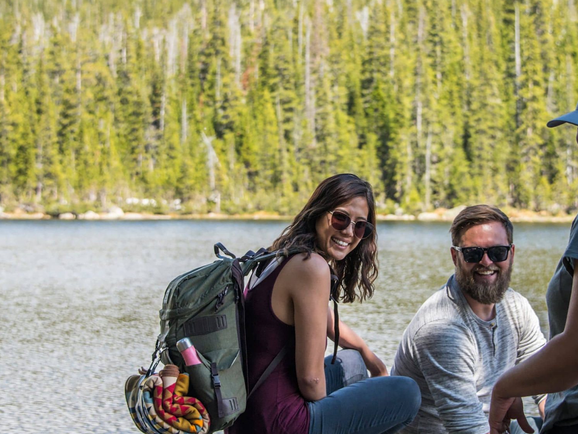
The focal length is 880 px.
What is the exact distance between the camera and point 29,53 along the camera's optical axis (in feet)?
230

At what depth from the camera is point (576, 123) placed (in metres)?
1.73

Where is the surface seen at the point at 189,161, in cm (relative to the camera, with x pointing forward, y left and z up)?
(5646, 632, 353)

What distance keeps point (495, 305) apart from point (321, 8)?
66602 millimetres

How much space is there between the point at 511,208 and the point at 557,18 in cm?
1938

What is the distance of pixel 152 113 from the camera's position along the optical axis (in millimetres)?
65246

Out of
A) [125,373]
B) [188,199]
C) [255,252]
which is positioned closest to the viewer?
[255,252]

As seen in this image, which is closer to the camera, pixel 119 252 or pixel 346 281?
pixel 346 281

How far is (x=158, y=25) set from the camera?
78723mm

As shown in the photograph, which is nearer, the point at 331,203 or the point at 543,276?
the point at 331,203

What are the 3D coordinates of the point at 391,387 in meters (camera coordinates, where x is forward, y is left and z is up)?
(3.02, -0.35, -0.59)

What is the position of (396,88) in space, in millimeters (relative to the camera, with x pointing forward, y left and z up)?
(59440, -7303, 8697)

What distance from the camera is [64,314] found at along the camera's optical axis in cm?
1294

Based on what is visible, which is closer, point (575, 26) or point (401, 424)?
point (401, 424)

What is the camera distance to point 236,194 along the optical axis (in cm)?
5464

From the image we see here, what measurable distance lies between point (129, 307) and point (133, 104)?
5209cm

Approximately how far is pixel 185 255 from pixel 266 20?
48.7 m

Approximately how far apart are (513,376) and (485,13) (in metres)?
67.6

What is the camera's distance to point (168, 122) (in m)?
63.6

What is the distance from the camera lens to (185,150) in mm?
58908

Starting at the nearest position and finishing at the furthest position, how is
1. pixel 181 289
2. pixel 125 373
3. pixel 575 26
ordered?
1. pixel 181 289
2. pixel 125 373
3. pixel 575 26

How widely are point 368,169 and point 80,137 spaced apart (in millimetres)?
20519

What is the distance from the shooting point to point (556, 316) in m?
1.85
